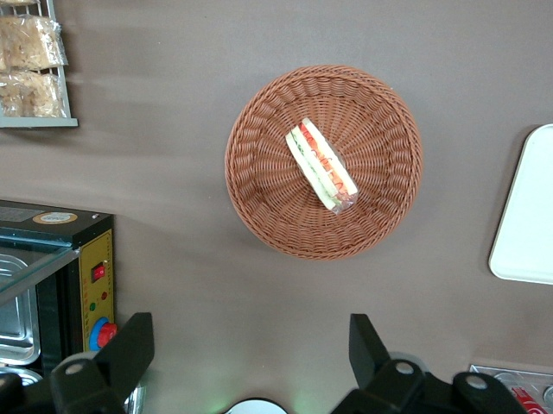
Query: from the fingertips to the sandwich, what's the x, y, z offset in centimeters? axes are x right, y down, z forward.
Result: (7.1, -11.4, 29.7)
